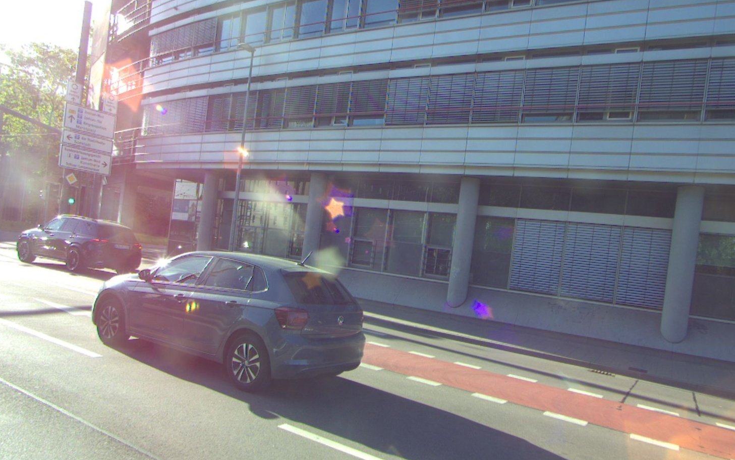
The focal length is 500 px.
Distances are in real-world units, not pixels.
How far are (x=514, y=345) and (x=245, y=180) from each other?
46.4 feet

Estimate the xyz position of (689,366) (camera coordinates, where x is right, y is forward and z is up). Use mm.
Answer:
(7757, 11492, -3137)

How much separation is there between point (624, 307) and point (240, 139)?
1506cm

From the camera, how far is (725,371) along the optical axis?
11357 millimetres

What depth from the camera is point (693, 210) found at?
1245cm

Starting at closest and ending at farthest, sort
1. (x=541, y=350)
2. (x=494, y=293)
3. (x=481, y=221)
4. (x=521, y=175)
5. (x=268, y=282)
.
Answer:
1. (x=268, y=282)
2. (x=541, y=350)
3. (x=521, y=175)
4. (x=494, y=293)
5. (x=481, y=221)

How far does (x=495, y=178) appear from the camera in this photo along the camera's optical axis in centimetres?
1519

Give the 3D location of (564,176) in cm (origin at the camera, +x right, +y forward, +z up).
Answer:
(546, 1373, 140)

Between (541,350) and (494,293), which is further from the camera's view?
(494,293)

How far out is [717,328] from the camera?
12.3 metres

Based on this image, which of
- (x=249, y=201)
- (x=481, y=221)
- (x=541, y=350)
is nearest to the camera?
(x=541, y=350)

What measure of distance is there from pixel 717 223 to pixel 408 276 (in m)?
8.95

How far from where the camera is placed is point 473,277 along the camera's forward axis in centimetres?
1593

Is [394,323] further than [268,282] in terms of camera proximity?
Yes

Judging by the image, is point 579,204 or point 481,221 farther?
point 481,221

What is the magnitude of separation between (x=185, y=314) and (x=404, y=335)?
6894 mm

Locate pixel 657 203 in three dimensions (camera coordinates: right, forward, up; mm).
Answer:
(8061, 13642, 700)

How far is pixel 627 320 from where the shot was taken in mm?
13204

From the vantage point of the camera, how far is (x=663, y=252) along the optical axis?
13.2 metres

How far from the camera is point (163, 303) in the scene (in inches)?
244

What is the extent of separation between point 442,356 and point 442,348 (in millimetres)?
1145

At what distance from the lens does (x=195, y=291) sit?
603cm

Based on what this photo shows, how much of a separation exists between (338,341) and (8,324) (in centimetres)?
518
